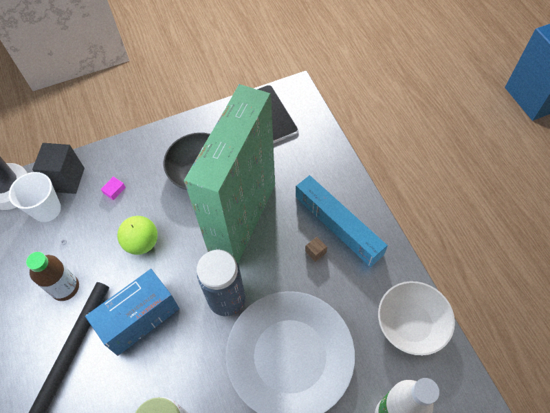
Input: Find the depth of the bottle at x=52, y=276. Measure in mm. Answer in a sentence.
Output: The bottle at x=52, y=276 appears at a camera distance of 871mm.
Input: What depth does the camera see the box at x=60, y=166 at (mm)? Answer in a sentence.
Output: From the lens, the box at x=60, y=166 is about 986mm away.
Input: How far into the scene is the spot at x=15, y=157, counting from the camera (mm)? Answer in a sentence.
Output: By my estimate, the spot at x=15, y=157 is 2219mm from the camera.
Input: Could you check if the spot at x=539, y=221 is closer to the camera than 3000mm? Return a boolean.
Output: true
